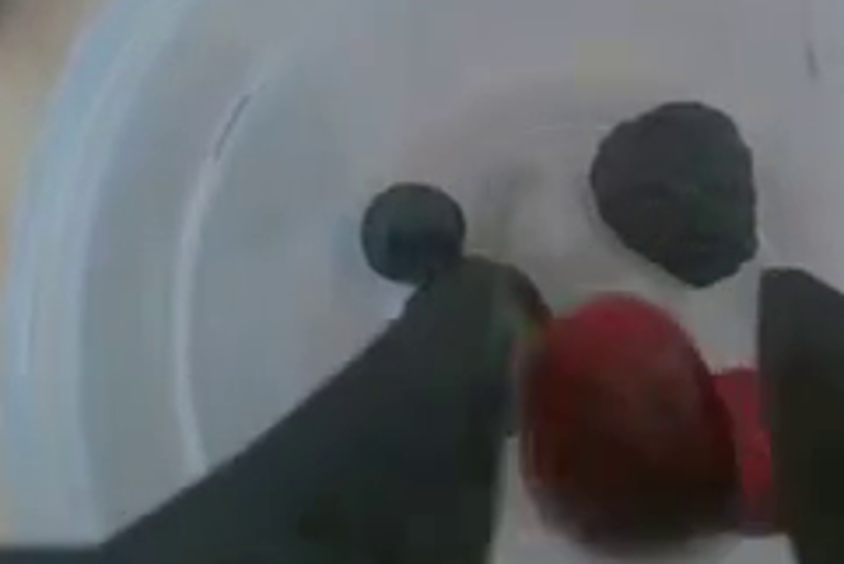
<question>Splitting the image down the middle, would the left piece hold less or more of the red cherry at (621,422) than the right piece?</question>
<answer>less</answer>
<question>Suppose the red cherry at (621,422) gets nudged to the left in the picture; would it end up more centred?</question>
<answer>yes</answer>
